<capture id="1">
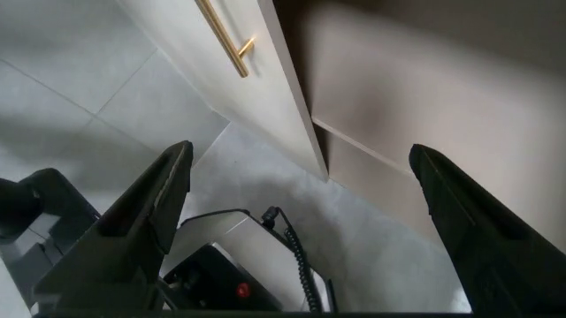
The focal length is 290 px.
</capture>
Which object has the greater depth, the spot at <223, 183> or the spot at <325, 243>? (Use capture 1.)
the spot at <223, 183>

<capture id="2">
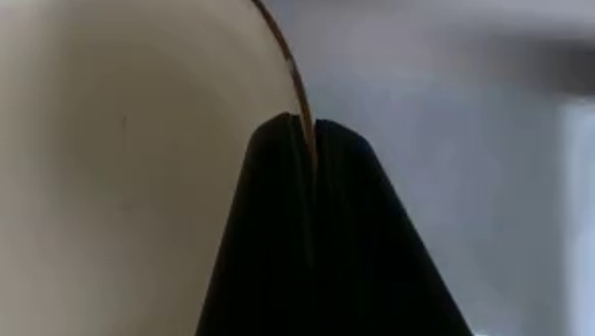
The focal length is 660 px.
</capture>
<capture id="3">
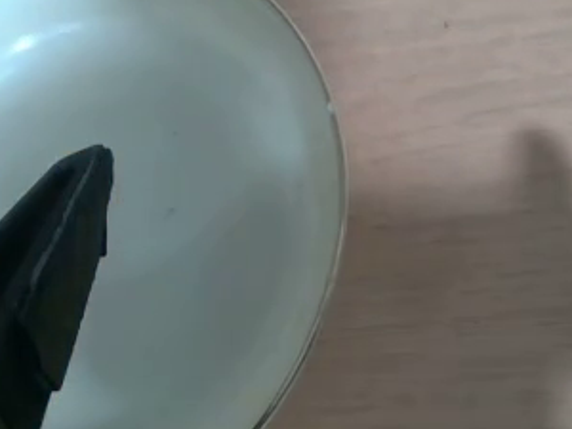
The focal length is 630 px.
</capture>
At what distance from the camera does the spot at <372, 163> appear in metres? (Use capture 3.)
0.165m

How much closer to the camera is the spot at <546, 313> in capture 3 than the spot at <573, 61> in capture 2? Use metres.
0.092m

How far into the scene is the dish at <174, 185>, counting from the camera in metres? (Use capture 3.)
0.171m

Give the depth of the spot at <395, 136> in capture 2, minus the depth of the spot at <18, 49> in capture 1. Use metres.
-0.244m

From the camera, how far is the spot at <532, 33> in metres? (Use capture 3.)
0.166m

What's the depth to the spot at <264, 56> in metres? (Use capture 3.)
0.158m

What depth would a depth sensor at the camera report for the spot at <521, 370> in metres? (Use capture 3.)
0.139m

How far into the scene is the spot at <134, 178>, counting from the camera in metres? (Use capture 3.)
0.173m

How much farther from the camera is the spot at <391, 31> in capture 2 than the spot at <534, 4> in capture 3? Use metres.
0.071m

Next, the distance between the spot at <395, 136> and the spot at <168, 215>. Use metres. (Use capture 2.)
0.100m

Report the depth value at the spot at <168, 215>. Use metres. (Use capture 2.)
0.175m

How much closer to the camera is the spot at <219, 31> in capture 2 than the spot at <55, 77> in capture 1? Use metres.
0.385m

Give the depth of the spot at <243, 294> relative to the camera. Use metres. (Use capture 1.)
0.693m

